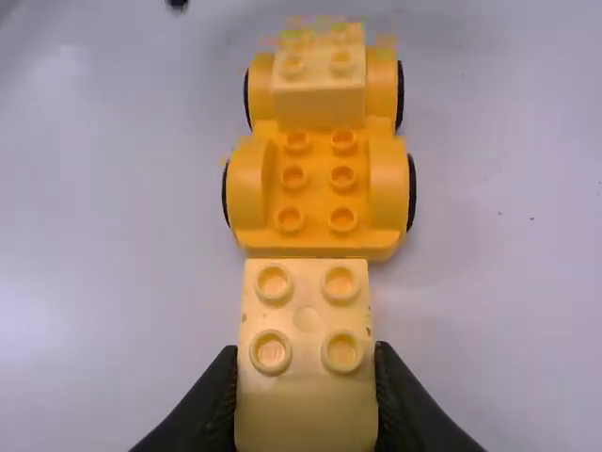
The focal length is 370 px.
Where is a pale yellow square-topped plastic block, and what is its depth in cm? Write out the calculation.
Location: (318, 72)
Edge pixels: (318, 32), (318, 128)
Apparent size = 128 - 32 = 96 px
Real size: about 3.5 cm
Distance from the camera = focal length * real size / apparent size = 370 * 3.5 / 96 = 13.5 cm
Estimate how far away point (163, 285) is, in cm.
13.7
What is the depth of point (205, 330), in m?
0.127
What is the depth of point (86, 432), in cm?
11.4
